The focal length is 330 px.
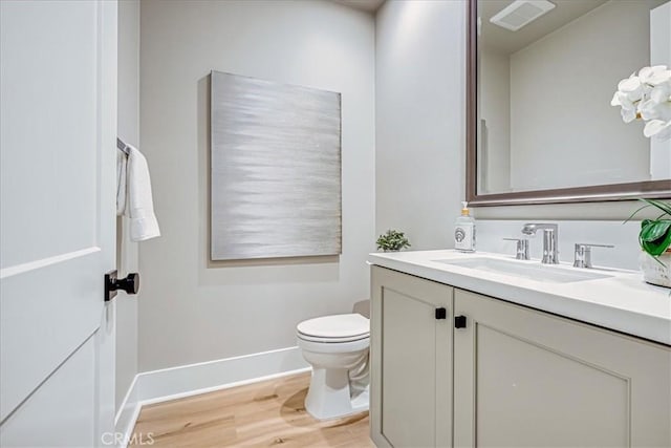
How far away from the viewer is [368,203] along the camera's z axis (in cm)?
250

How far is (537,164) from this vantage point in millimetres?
1355

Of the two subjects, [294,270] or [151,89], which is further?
[294,270]

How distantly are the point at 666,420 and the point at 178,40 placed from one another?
2484 millimetres

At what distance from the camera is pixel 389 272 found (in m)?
1.34

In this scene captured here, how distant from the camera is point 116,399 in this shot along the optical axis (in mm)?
1440

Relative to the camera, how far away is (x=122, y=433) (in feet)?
4.87

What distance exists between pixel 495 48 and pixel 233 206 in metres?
1.64

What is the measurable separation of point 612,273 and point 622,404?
1.82ft

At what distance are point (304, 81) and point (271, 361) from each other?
6.30ft

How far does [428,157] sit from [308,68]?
108cm

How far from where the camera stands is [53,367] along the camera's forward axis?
47 centimetres

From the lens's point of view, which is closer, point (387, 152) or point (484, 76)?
point (484, 76)

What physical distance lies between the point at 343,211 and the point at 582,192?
4.92 ft

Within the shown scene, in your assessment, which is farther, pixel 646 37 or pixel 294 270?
pixel 294 270

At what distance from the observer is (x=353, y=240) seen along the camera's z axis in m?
2.46

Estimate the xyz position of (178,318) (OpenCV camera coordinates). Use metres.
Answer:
(-0.94, 0.57, 1.96)

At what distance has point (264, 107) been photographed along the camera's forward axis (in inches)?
83.7

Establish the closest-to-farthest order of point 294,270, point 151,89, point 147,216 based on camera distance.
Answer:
point 147,216 → point 151,89 → point 294,270

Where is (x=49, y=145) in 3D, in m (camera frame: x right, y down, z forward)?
(-0.42, -0.11, 0.48)

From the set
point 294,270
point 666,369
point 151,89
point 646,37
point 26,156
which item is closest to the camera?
point 26,156

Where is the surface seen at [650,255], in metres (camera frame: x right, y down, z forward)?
(0.75, 0.07, 0.78)

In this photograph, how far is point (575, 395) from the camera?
69 centimetres
